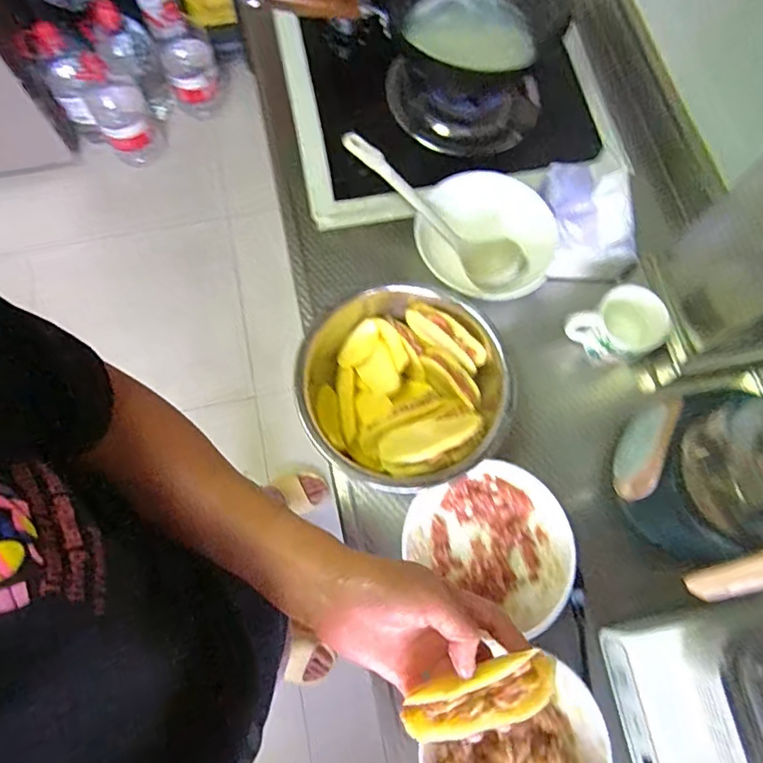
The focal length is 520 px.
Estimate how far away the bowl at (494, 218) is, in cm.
68.7
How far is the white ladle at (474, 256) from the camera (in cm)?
65.5
